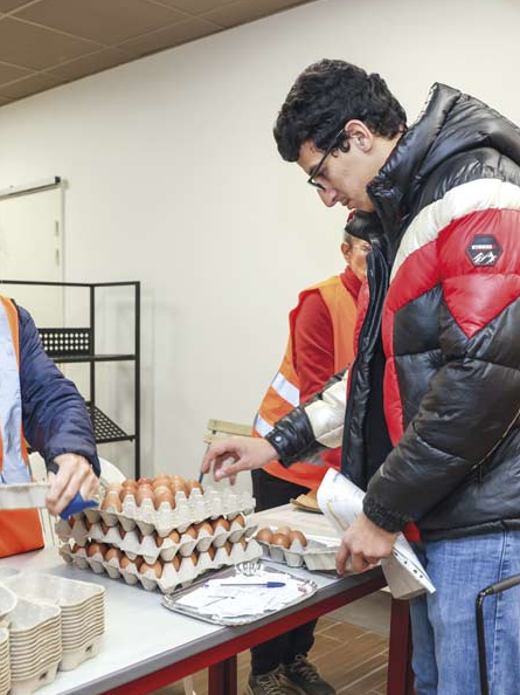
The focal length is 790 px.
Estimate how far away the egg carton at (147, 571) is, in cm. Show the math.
Opposite edges: (60, 556), (261, 555)
Real span ≈ 38.4 cm
Apparent span = √((261 − 60)² + (556 − 555)²) = 201 px
Distance from the camera = focal length × real span ÷ apparent span = 790 × 38.4 ÷ 201 = 150.9 cm
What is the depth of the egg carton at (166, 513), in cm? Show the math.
Opposite edges: (89, 510), (252, 510)
Real span ≈ 30.9 cm
Apparent span = 252 − 89 = 163 px
Distance from the camera = focal length × real span ÷ apparent span = 790 × 30.9 ÷ 163 = 149.8 cm
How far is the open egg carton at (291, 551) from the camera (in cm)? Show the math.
Opposite edges: (255, 537), (335, 556)
Real span ≈ 17.0 cm
Apparent span = √((335 − 255)² + (556 − 537)²) = 82 px
Distance from the camera = focal length × real span ÷ apparent span = 790 × 17.0 ÷ 82 = 163.8 cm
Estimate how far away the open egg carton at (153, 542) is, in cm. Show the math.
Opposite edges: (59, 540), (253, 541)
Real span ≈ 36.9 cm
Apparent span = √((253 − 59)² + (541 − 540)²) = 194 px
Distance from the camera = focal length × real span ÷ apparent span = 790 × 36.9 ÷ 194 = 150.3 cm
